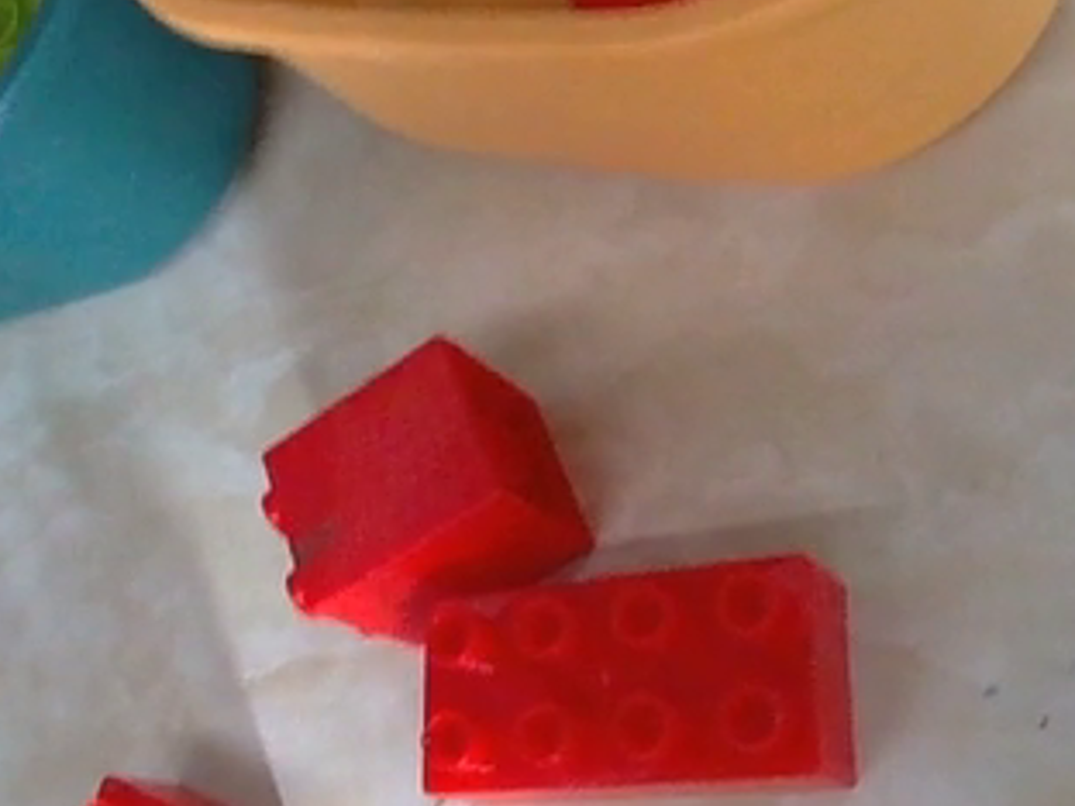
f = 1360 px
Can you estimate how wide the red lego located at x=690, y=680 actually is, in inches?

around 1.2 in

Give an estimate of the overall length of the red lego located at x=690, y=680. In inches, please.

around 2.5 in

